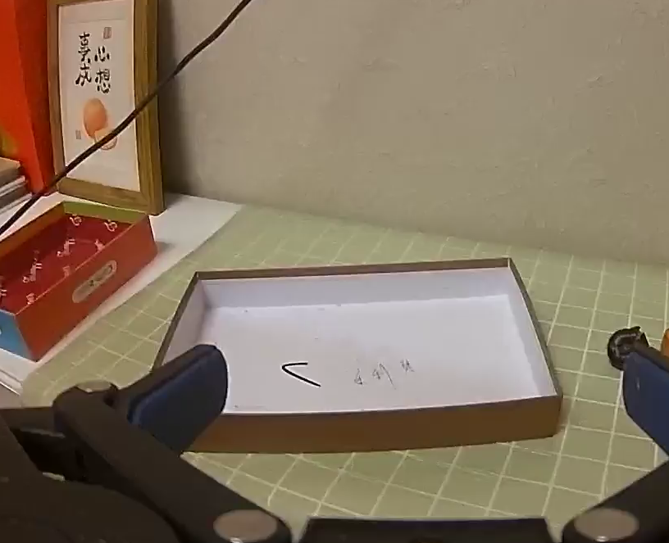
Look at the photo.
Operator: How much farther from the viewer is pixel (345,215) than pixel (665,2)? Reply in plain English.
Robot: Depth difference is 30.7 centimeters.
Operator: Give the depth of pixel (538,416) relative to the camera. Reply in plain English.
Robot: About 42.7 centimeters.
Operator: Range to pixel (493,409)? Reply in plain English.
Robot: I'd estimate 42.5 centimeters.
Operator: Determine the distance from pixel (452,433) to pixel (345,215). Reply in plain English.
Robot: About 42.2 centimeters.
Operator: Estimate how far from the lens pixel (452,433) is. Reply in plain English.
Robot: Approximately 43.8 centimeters.
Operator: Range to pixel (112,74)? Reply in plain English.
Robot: Approximately 80.6 centimeters.
